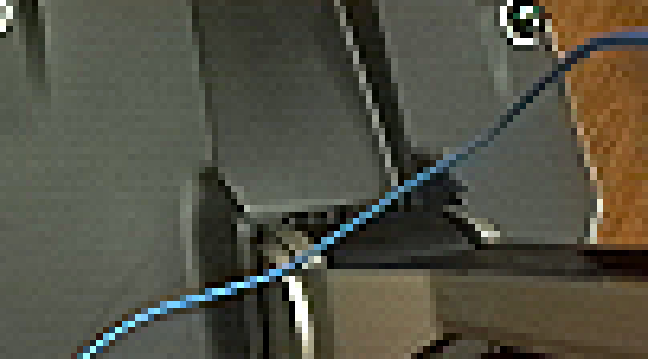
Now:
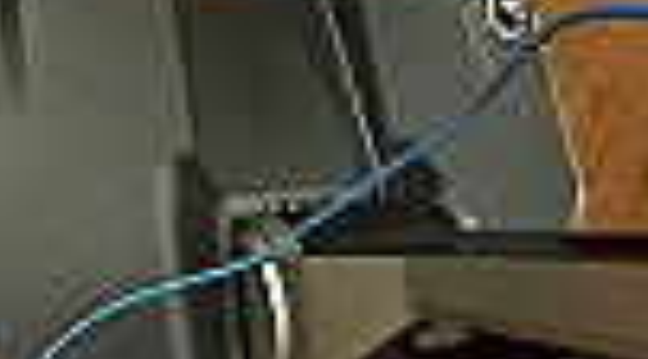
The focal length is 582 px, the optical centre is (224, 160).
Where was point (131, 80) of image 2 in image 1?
[153, 93]
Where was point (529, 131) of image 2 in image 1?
[546, 141]
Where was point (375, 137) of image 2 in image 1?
[394, 151]
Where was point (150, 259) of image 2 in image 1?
[173, 272]
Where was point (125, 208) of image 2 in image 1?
[148, 221]
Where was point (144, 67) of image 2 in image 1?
[166, 80]
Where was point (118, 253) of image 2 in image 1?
[142, 265]
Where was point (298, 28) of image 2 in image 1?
[316, 40]
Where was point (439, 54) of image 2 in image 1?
[456, 65]
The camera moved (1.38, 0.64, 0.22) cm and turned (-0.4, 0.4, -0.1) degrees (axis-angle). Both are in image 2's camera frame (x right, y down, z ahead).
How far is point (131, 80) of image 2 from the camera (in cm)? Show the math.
Match in image 1: (153, 93)
Lens distortion: small
Without the rotation = (153, 93) rotated by (0.4, -0.4, 0.1) degrees = (149, 89)
Shift in x = 149 - 131 = 18 px
Pixels from centre = 149 - 224 = -75 px
Depth = (focal length * move right - pixels from centre * move ahead) / shift = (582 * 1.38 - (-75) * 0.22) / 18 = (803.16 - (-16.5)) / 18 = 819.66 / 18 = 45.5 cm
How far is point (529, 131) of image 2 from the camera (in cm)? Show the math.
Match in image 1: (546, 141)
Lens distortion: small
Without the rotation = (546, 141) rotated by (0.4, -0.4, 0.1) degrees = (541, 138)
Shift in x = 541 - 529 = 12 px
Pixels from centre = 541 - 224 = 317 px
Depth = (focal length * move right - pixels from centre * move ahead) / shift = (582 * 1.38 - 317 * 0.22) / 12 = (803.16 - 69.74) / 12 = 733.42 / 12 = 61.1 cm
